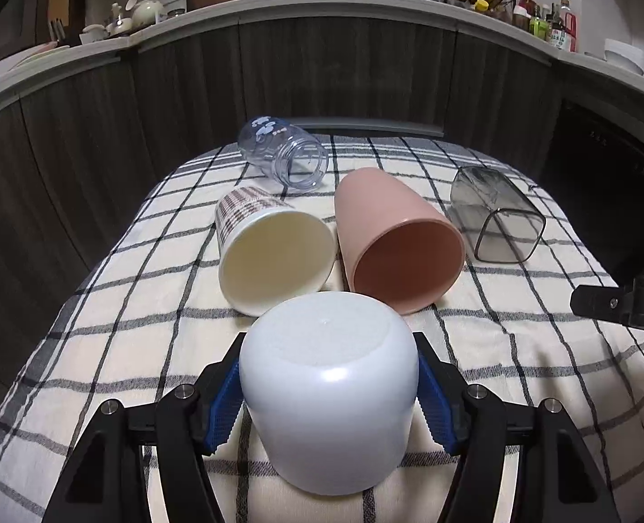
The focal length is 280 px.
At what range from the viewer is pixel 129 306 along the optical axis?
184 mm

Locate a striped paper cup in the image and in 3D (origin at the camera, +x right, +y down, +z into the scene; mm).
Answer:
[270, 254], at (-30, -4, 159)

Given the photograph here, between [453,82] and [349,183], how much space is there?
0.707m

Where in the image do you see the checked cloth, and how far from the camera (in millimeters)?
(537, 335), 157 millimeters

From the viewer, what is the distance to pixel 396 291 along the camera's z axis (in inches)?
7.26

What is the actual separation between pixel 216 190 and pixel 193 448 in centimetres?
31.2

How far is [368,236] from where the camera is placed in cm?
14.5

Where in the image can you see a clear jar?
[284, 154]

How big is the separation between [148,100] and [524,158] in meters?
1.280

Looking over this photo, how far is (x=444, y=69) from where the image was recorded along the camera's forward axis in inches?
23.30

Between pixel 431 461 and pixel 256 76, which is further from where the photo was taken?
pixel 256 76

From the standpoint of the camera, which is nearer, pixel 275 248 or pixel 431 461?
pixel 431 461

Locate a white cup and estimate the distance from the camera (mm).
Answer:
[327,389], 72 mm

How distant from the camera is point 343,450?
71 millimetres

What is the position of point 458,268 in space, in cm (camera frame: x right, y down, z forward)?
(8.6, 0.4, 16.2)

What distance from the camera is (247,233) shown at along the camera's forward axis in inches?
5.63

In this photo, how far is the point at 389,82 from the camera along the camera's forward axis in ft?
2.116

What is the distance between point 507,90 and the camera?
23.04 inches

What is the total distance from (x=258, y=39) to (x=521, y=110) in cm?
82.0

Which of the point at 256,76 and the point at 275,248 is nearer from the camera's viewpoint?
the point at 275,248

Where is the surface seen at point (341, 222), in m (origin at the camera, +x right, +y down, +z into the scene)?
(0.013, -0.027, 0.187)

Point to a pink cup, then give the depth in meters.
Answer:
(397, 245), 0.190 meters

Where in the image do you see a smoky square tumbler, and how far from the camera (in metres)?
[496,215], 0.186 metres
